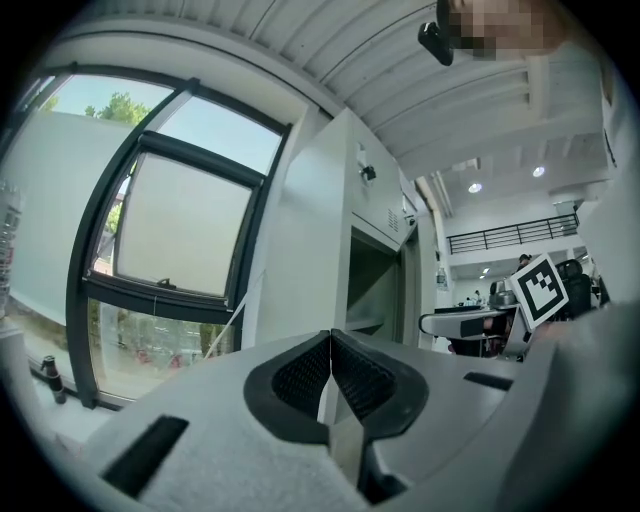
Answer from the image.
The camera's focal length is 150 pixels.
What distance separates point (x=354, y=276) from point (x=380, y=361)?
(a) 539 mm
(b) 251 mm
(c) 117 mm
a
what's the real distance point (x=203, y=174) to point (x=464, y=224)
(a) 7368 mm
(b) 3676 mm
a
how far away is point (x=357, y=158) from point (x=454, y=315)
(a) 622 mm
(b) 415 mm
b
Find the distance between point (x=379, y=278) and the camera.
(a) 245 mm
(b) 509 mm
b
How far does point (x=357, y=158) lie from the point of view of this shot?
(a) 590 mm
(b) 942 mm
(c) 369 mm
c
What's the depth to point (x=354, y=276)?
(a) 594 mm
(b) 282 mm
a
the depth at point (x=454, y=315)?
(a) 95 mm
(b) 203 mm
(c) 139 mm
(d) 298 mm
c
